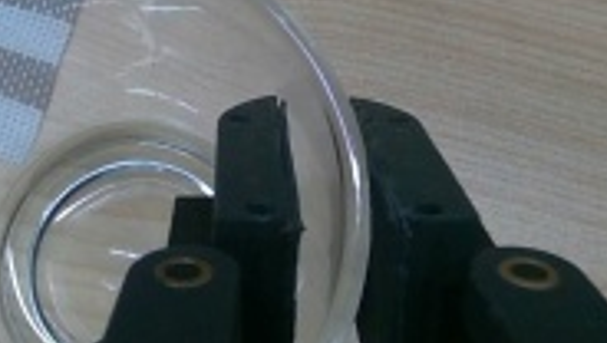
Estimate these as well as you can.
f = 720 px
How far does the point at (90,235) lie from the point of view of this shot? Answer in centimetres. 16.6cm
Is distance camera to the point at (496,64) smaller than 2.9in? no
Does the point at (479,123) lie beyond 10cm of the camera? yes
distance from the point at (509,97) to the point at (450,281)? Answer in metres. 0.113m
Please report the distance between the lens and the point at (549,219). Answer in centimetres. 17.5cm
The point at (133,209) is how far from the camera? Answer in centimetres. 16.9cm
